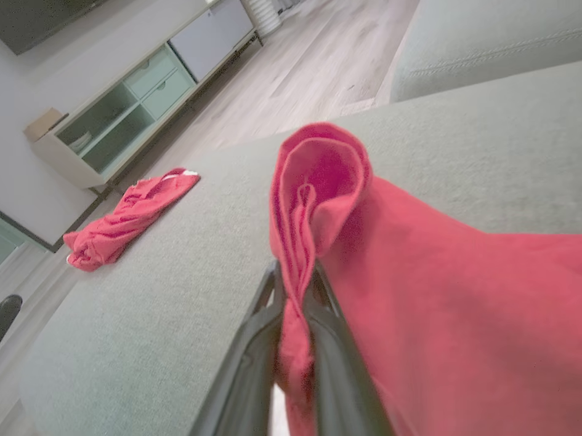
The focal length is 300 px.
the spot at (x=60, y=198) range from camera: 191.4 cm
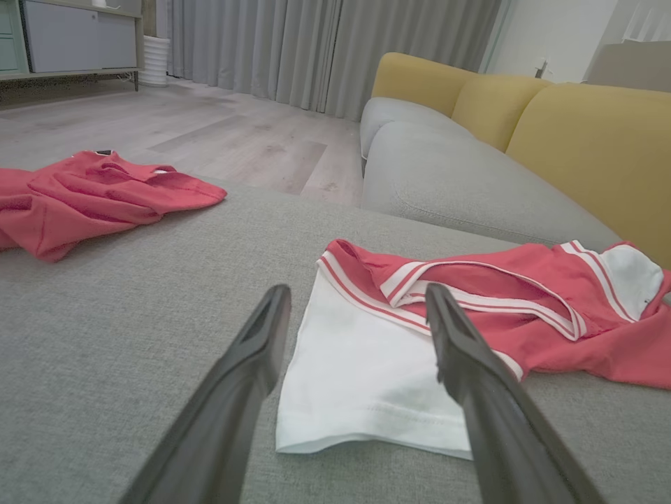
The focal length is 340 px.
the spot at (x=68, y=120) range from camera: 172.2 cm
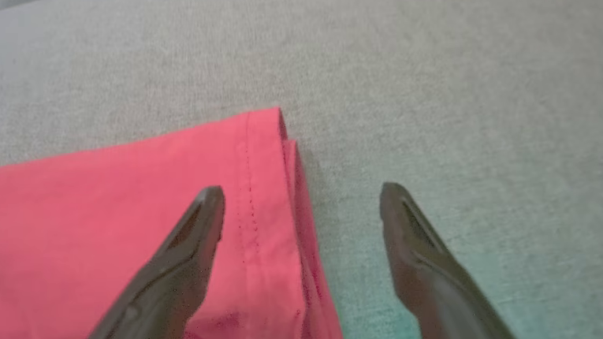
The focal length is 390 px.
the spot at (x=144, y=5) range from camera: 26.1 cm
